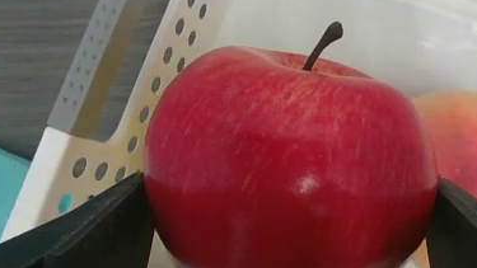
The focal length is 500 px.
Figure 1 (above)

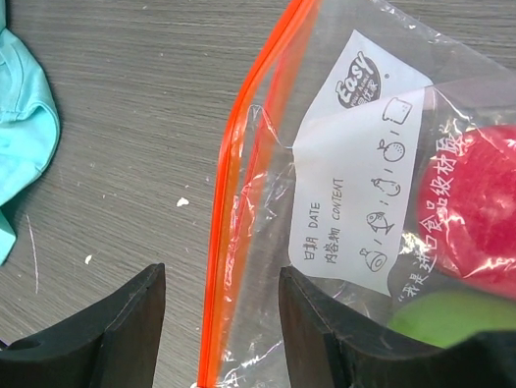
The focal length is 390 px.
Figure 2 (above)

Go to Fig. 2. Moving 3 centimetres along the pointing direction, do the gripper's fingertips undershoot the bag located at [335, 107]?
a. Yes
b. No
a
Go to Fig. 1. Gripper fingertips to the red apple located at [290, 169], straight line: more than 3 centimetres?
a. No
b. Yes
b
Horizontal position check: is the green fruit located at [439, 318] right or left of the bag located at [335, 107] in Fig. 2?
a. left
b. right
b
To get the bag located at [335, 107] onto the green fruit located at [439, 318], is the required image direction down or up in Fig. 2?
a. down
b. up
a
